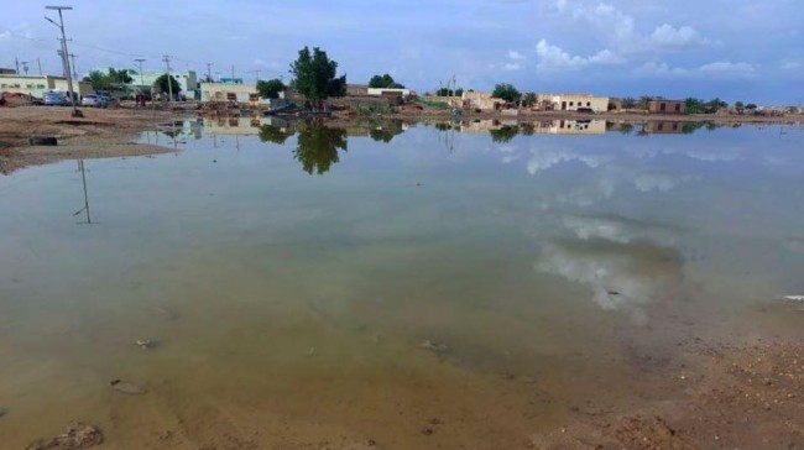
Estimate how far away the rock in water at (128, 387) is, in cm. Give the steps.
Edge pixels: (109, 381), (143, 392)
Actual span ~ 37.7 cm
Span in the image = sqrt((143 - 109)**2 + (392 - 381)**2) = 36 px
Focal length ~ 530 px
Depth = focal length * actual span / span in the image = 530 * 37.7 / 36 = 555.0 cm
